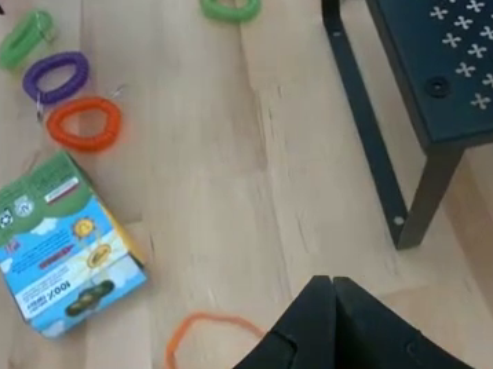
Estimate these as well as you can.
Tell me how wide the small green printed cardboard box is. Give it in cm.

7.4 centimetres

